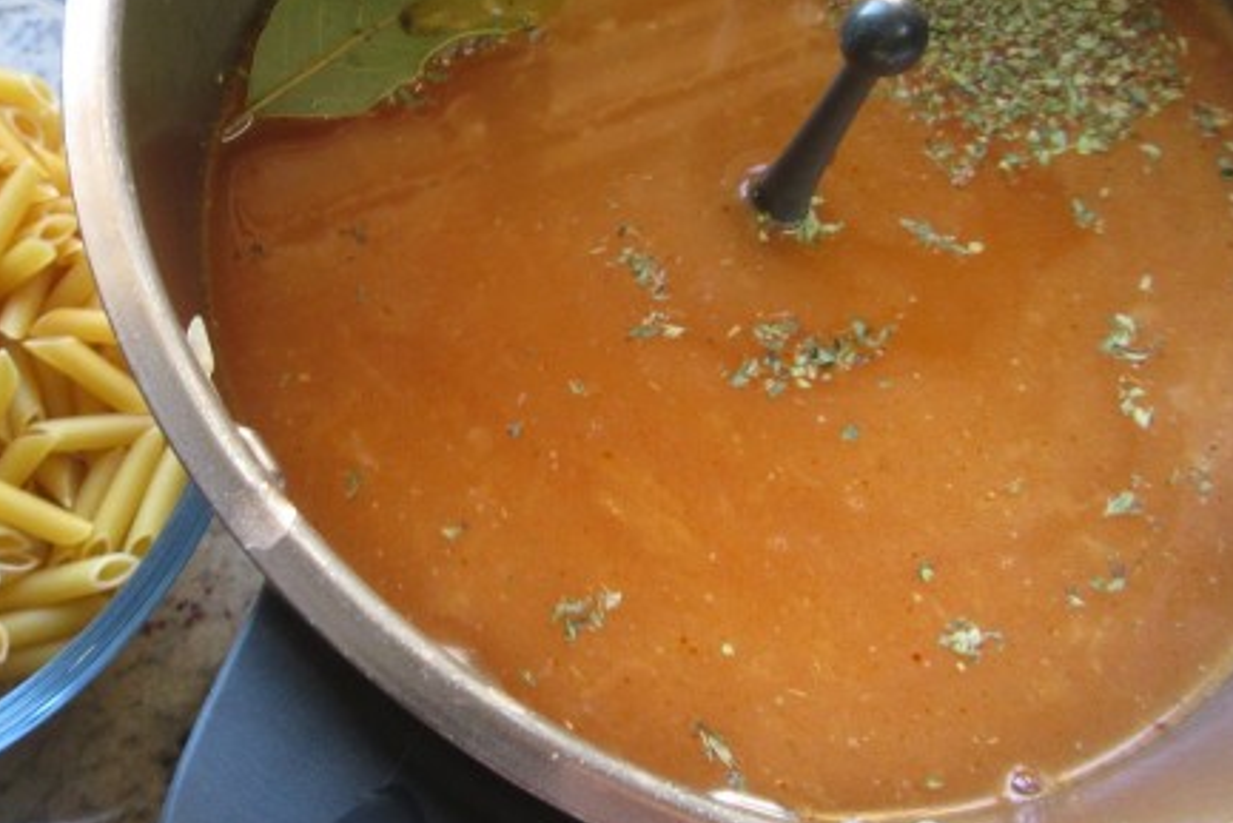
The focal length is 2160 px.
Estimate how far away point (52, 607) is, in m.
0.411
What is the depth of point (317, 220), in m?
0.418
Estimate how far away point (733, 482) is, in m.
0.389
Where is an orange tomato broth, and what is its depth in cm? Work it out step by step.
Location: (636, 297)
Edges: (226, 109), (1225, 673)
Size in pixels = √((1225 - 226)² + (673 - 109)²) = 1147 px
Physical size ≈ 21.2 cm
Depth = focal length · physical size / size in pixels = 2160 · 21.2 / 1147 = 39.9 cm
